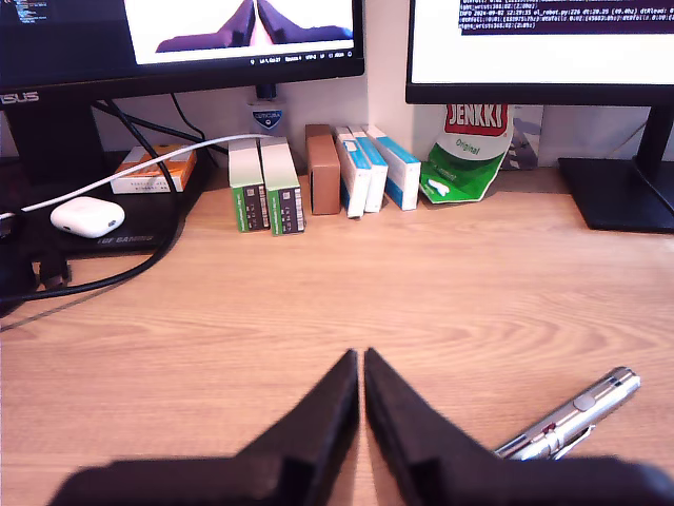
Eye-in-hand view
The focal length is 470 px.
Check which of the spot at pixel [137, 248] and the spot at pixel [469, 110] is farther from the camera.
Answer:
spot at pixel [469, 110]
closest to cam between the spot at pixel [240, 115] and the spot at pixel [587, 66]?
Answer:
spot at pixel [587, 66]
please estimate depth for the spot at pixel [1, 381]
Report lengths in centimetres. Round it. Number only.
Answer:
30
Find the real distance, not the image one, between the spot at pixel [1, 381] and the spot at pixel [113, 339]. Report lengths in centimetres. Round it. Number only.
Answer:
7
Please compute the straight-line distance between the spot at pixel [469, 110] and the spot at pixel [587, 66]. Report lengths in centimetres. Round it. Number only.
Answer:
15
